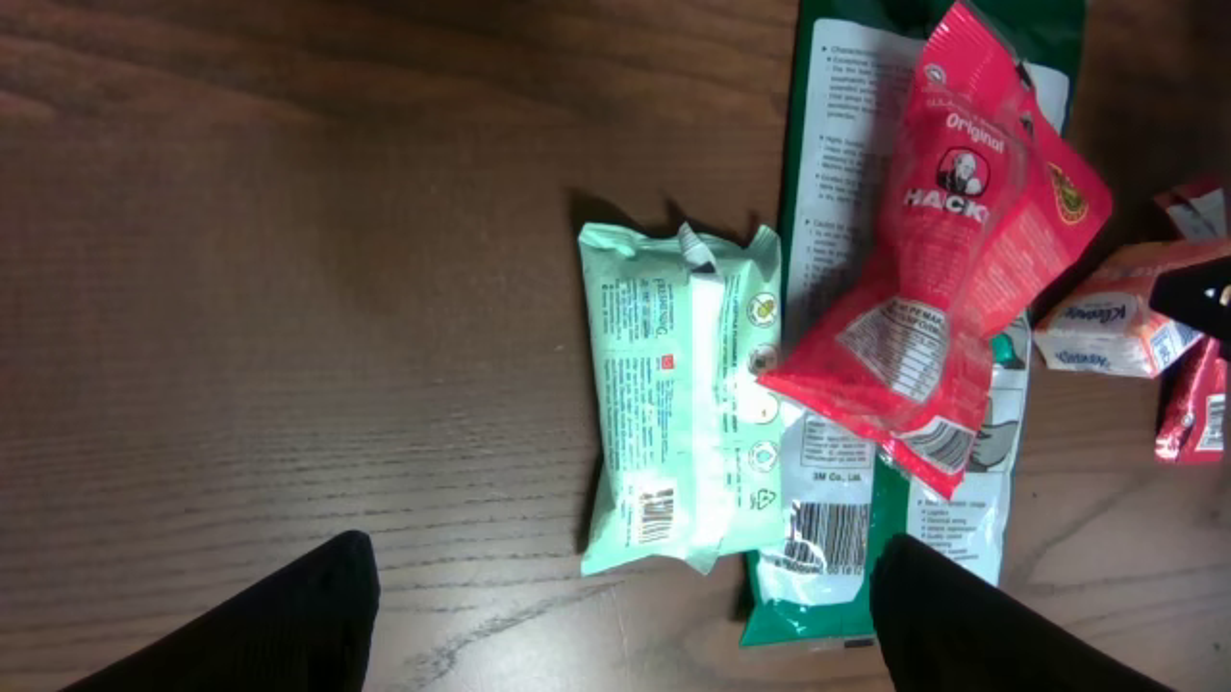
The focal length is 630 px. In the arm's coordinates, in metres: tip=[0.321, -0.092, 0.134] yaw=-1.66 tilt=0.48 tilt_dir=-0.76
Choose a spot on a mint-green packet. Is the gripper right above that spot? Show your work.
Mint-green packet: at (681, 291)
Spot straight below the gripper: (496, 404)
Gap right in the picture: about 0.061 m
Gap up in the picture: about 0.043 m
Picture right, in the arm's axes = (cos(yaw), sin(yaw)) = (cos(-1.66), sin(-1.66)) = (-0.089, -0.996)
Picture up, in the arm's axes = (-sin(yaw), cos(yaw)) = (0.996, -0.089)
Move = gap right * picture right + gap up * picture up = 0.061 * (-0.089, -0.996) + 0.043 * (0.996, -0.089) = (0.037, -0.065) m
Target = tip + move = (0.321, -0.092) + (0.037, -0.065) = (0.358, -0.157) m
Distance to move = sqrt(0.037^2 + (-0.065)^2) = 0.075 m
Lined up (within 0.02 m)? 0.075 >= 0.02, so no
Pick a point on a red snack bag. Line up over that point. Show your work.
Red snack bag: at (993, 202)
Spot straight below the gripper: (496, 404)
Gap right in the picture: about 0.160 m
Gap up in the picture: about 0.074 m
Picture right, in the arm's axes = (cos(yaw), sin(yaw)) = (cos(-1.66), sin(-1.66)) = (-0.089, -0.996)
Picture up, in the arm's axes = (-sin(yaw), cos(yaw)) = (0.996, -0.089)
Move = gap right * picture right + gap up * picture up = 0.160 * (-0.089, -0.996) + 0.074 * (0.996, -0.089) = (0.059, -0.166) m
Target = tip + move = (0.321, -0.092) + (0.059, -0.166) = (0.380, -0.258) m
Distance to move = sqrt(0.059^2 + (-0.166)^2) = 0.176 m
Lined up before moving (within 0.02 m)? 0.176 >= 0.02, so no
